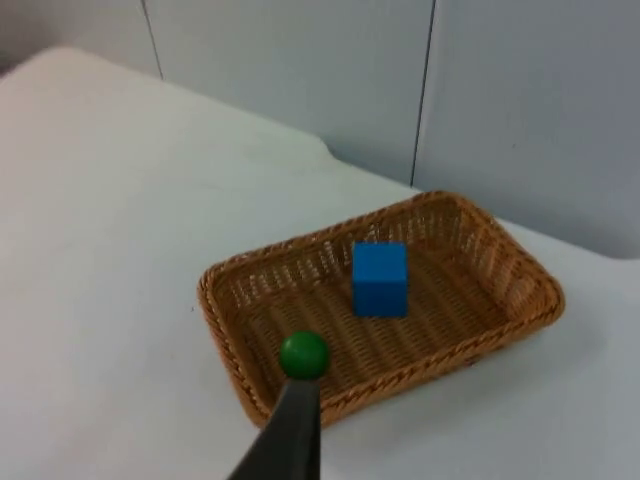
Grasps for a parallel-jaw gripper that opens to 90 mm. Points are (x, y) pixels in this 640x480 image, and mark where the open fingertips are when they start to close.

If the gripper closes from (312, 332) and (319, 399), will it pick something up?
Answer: Yes

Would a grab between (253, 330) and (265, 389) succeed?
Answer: No

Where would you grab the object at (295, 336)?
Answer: [[272, 374], [336, 357]]

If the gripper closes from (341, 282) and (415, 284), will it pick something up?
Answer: Yes

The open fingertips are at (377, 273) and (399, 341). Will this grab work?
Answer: No

